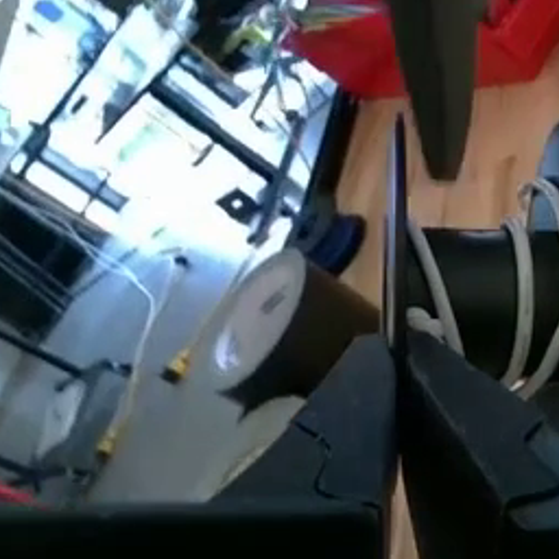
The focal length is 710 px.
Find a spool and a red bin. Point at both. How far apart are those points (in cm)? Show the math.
Spool: at (289, 324), depth: about 42.5 cm
Red bin: at (348, 51), depth: about 62.9 cm
Offset across the image: about 22.4 cm
Depth offset = 62.9 - 42.5 = 20.4 cm
Total distance = sqrt(offset across the image^2 + depth offset^2) = sqrt(22.4^2 + 20.4^2) = 30.3 cm
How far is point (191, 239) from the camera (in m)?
3.872
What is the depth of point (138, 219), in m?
4.536
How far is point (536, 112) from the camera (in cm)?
48.4
